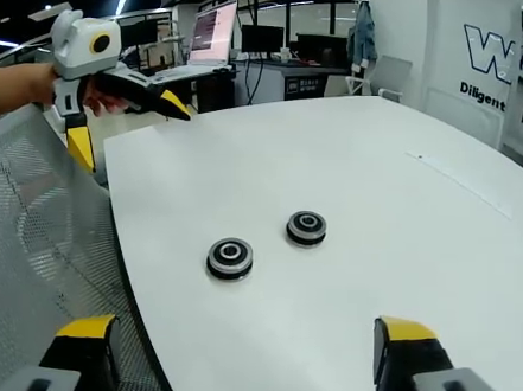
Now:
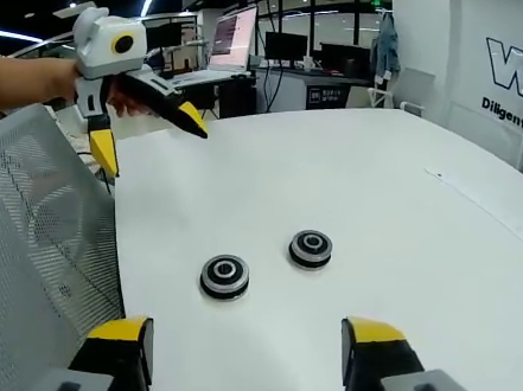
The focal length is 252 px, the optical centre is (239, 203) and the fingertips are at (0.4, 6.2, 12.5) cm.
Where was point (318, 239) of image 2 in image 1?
[313, 219]
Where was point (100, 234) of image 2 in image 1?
[88, 235]
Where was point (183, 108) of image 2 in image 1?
[165, 96]
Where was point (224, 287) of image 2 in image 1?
[231, 268]
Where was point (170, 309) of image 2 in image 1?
[179, 294]
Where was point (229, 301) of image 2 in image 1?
[236, 281]
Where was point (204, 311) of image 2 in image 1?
[213, 292]
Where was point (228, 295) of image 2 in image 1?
[234, 275]
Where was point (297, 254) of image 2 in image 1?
[294, 232]
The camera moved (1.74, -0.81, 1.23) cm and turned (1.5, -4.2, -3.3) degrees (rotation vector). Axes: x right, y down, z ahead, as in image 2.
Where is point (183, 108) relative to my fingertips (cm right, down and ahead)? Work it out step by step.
Match in image 1: (165, 96)
Lens distortion: too large to triangulate
Depth ≈ 24.4 cm
Right of the camera ≈ -5.8 cm
Down from the camera ≈ -9.9 cm
From the fingertips = (right, down, depth) - fingertips = (-5.8, -9.9, 24.4) - (0.4, 6.2, 12.5) = (-6.2, -16.1, 11.9) cm
Between the fingers? no
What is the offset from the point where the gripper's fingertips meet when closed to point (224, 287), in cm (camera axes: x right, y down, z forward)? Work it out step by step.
Match in image 1: (231, 268)
Lens distortion: small
Corrected for the turn = (231, 268) rotated by (-1.5, 4.2, 3.3) degrees = (246, 275)
Shift in x = 246 - 224 = 22 px
Pixels from centre = 246 - 239 = 7 px
Depth = (focal length · move right - pixels from centre · move ahead) / shift = (252 · 1.74 - 7 · 1.23) / 22 = (438.48 - 8.61) / 22 = 429.87 / 22 = 19.5 cm
Right of the camera ≈ -1.2 cm
Down from the camera ≈ 6.7 cm
From the fingertips = (right, down, depth) - fingertips = (-1.2, 6.7, 19.5) - (0.4, 6.2, 12.5) = (-1.6, 0.5, 7.0) cm
Between the fingers? no
